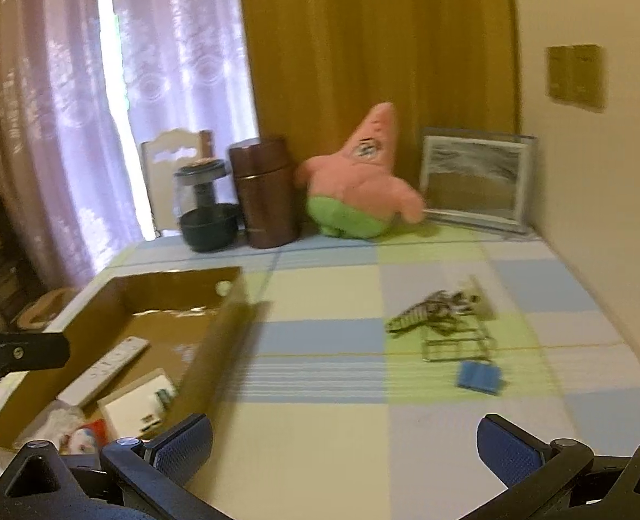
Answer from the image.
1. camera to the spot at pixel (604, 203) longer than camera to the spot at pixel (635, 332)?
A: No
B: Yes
B
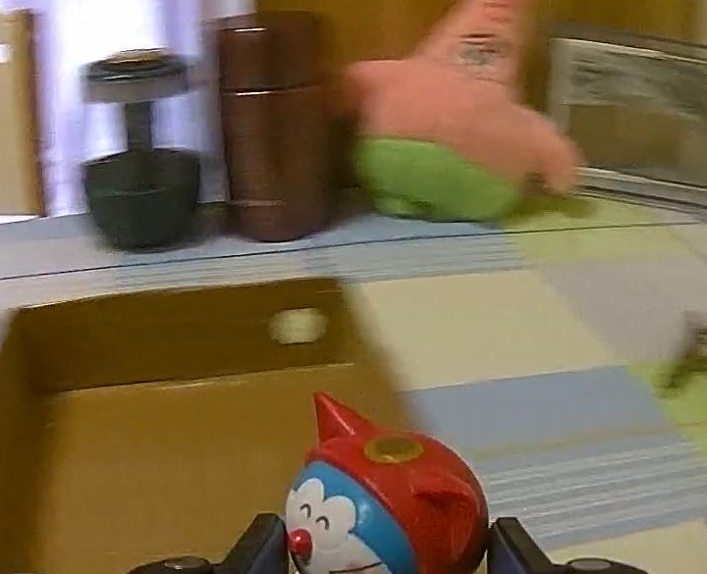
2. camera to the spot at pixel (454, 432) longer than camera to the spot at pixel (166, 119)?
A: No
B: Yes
A
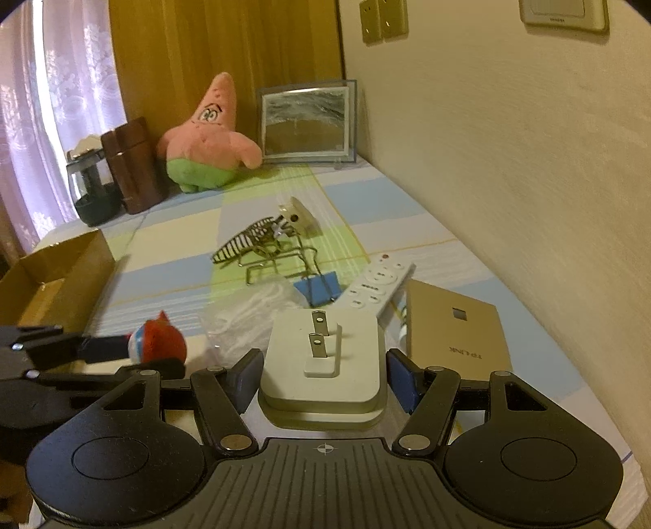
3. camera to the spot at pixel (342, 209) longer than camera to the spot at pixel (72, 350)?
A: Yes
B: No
A
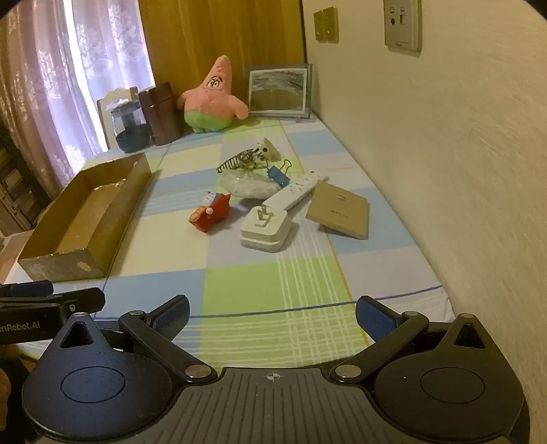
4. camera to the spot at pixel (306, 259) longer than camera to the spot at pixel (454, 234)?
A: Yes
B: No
A
